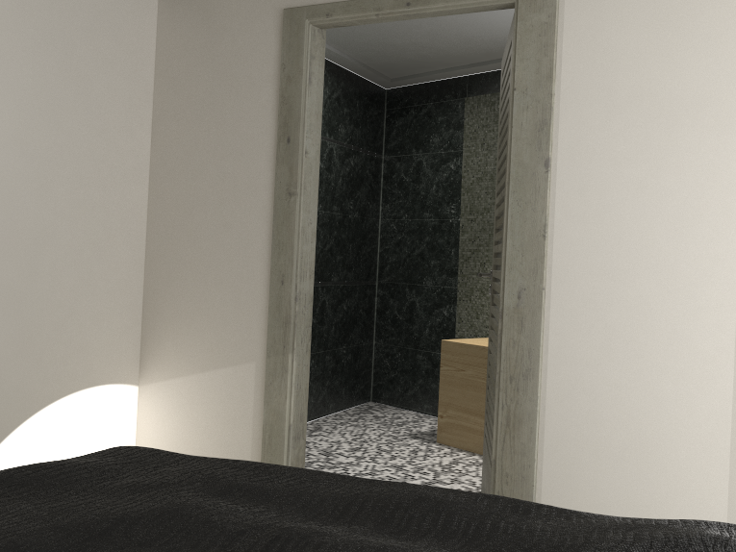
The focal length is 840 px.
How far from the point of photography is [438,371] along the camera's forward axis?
22.7 feet

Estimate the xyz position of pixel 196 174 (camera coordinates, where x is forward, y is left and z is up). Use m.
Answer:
(4.62, 0.90, 0.54)

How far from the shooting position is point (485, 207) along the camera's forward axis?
6522mm

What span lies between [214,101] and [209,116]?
0.28 ft

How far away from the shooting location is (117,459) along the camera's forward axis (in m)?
2.10

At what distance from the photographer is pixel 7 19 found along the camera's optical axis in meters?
3.95

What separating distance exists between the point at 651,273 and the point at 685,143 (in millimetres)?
534

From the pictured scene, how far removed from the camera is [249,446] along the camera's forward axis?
4.39 meters

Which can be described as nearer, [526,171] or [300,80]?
[526,171]

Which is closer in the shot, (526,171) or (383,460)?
(526,171)

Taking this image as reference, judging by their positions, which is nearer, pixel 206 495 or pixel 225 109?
pixel 206 495

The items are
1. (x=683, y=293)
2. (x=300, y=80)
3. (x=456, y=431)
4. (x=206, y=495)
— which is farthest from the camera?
(x=456, y=431)

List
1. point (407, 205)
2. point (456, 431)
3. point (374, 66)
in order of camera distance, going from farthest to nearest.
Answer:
point (407, 205), point (374, 66), point (456, 431)

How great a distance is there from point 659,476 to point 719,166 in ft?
4.10

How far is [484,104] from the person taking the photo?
6.56 m

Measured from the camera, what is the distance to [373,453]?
5.61 m

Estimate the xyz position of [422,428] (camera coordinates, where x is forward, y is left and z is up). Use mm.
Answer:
(6464, -423, -1166)

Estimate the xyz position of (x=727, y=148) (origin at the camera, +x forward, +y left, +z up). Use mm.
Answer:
(3123, -1401, 497)

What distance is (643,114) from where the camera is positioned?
3.27 meters

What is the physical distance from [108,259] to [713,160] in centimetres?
307

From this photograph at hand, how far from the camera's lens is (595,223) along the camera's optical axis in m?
3.35

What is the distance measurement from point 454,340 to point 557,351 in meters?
2.49

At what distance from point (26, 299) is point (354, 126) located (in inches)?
138
